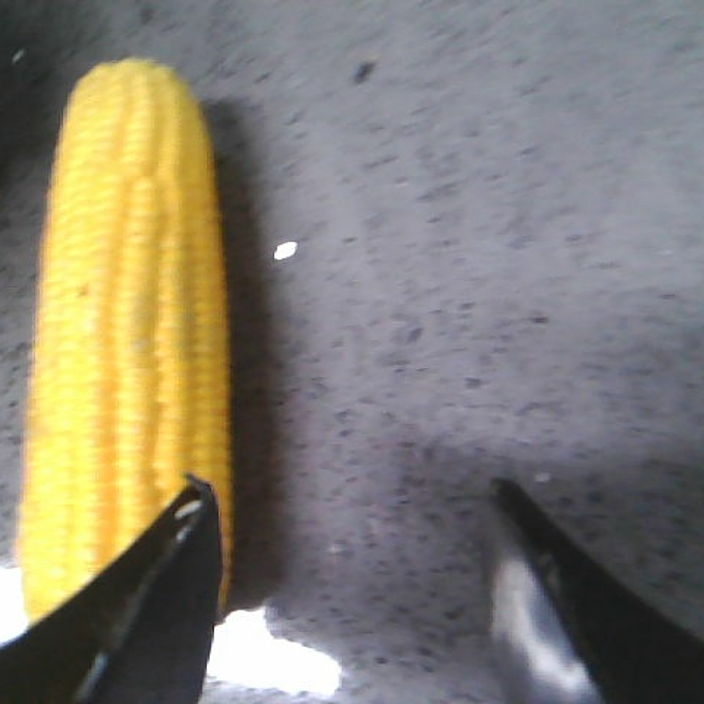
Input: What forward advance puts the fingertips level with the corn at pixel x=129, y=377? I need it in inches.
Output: 1.9 in.
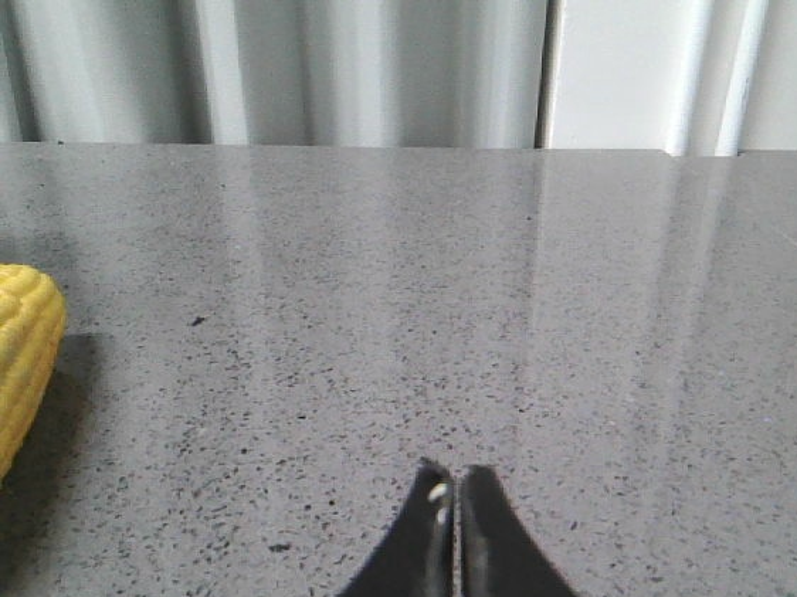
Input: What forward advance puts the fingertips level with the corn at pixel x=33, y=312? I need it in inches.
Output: 5.4 in.
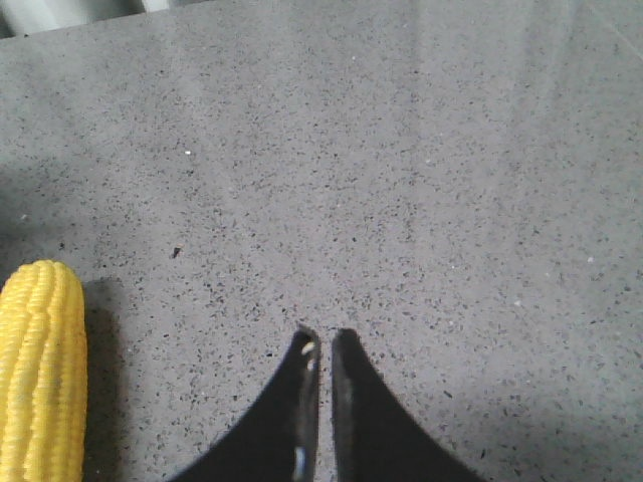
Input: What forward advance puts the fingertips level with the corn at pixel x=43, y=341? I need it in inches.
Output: 3.7 in.
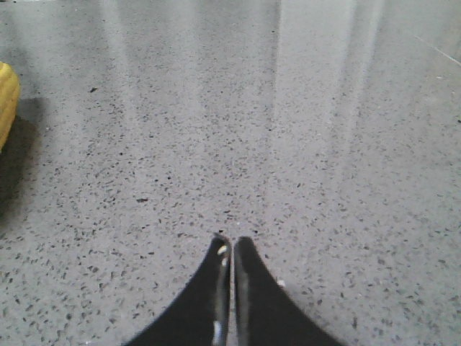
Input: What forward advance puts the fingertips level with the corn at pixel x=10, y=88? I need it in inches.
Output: 5.7 in.
